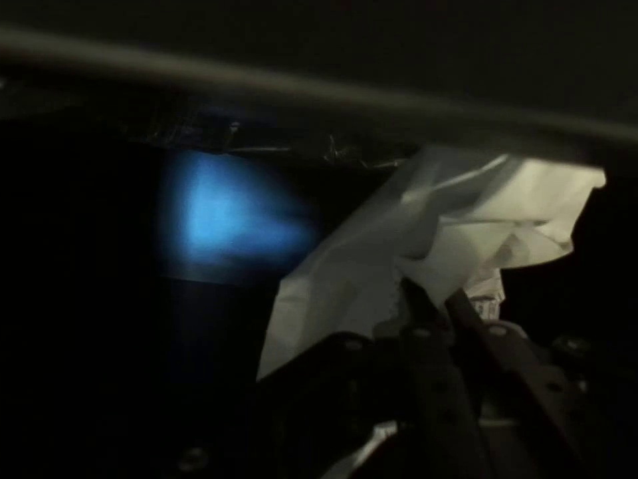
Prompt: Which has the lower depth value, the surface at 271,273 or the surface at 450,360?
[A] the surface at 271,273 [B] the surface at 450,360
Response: B

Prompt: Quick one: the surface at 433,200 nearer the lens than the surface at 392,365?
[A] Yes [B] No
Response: B

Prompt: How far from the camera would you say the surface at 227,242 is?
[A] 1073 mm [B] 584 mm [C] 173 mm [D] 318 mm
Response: B

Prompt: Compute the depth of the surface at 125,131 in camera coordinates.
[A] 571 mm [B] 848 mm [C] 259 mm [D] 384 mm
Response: D

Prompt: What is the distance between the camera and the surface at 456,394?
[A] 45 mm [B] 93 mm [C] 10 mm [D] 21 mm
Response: B

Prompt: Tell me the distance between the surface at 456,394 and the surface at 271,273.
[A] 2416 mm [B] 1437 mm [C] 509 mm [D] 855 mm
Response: C

